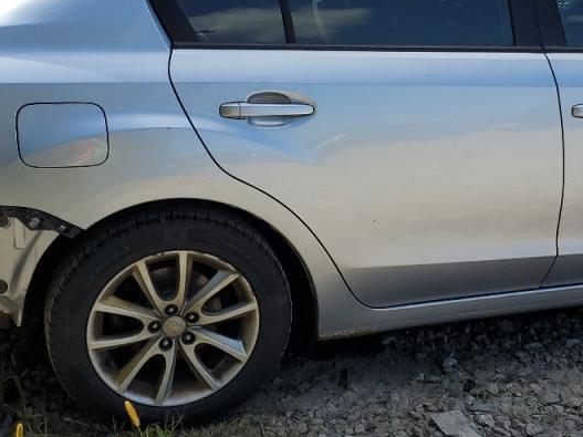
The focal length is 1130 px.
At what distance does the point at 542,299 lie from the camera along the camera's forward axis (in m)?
3.69

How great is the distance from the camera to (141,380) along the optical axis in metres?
3.45

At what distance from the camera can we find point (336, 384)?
12.4ft

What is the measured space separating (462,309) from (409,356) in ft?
1.37

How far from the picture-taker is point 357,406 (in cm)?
366

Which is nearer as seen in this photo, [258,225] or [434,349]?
[258,225]

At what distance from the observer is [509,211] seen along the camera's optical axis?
349cm

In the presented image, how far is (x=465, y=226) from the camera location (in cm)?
347

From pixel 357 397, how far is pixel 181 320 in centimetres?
71

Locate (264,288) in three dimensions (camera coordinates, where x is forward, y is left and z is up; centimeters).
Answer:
(335, 7, -20)

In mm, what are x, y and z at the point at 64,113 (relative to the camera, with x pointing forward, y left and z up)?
(3117, 603, 284)

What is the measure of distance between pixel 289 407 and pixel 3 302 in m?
0.95

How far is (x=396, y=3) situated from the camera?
3.49 meters

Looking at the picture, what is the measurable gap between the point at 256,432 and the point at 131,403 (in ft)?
1.28

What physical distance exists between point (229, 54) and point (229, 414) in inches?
43.0

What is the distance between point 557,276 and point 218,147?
123 centimetres

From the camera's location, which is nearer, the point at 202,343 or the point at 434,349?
the point at 202,343

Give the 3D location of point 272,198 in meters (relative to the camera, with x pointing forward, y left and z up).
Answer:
(3.26, 0.05, 0.06)

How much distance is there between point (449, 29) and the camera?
11.4 ft

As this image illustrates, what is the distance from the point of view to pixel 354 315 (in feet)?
11.6
